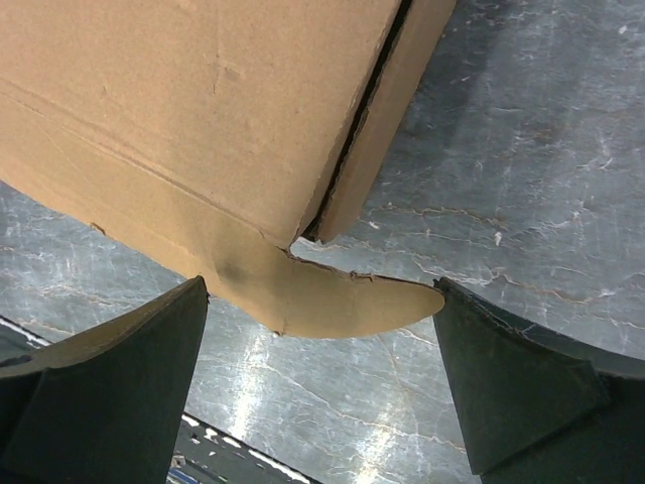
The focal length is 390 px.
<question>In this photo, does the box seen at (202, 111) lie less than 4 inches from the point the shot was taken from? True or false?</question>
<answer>False</answer>
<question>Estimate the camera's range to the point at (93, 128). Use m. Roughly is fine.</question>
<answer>0.14 meters</answer>
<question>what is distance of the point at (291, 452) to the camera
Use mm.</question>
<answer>269 millimeters</answer>
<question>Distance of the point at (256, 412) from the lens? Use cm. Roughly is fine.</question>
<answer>27 centimeters</answer>
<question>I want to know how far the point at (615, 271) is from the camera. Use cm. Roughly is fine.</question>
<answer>17 centimeters</answer>
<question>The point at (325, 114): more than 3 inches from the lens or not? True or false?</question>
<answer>True</answer>
